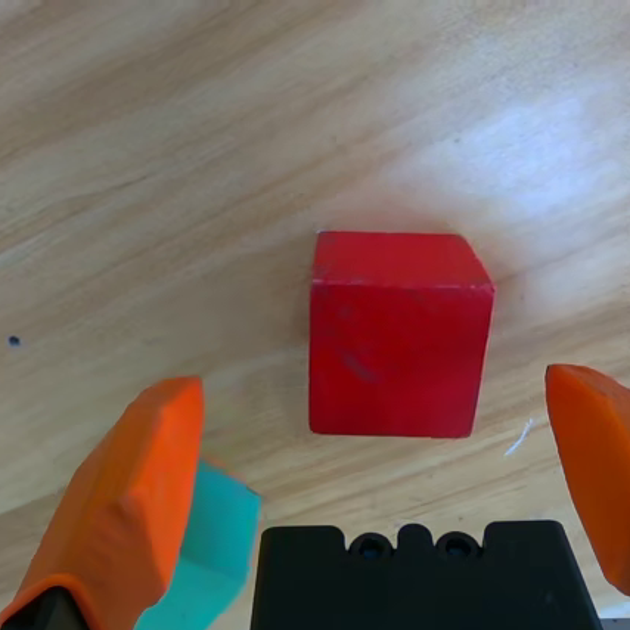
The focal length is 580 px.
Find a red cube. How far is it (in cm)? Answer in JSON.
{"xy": [402, 301], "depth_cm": 12.6}
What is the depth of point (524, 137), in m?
0.147
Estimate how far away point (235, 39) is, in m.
0.138
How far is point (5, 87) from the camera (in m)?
0.144
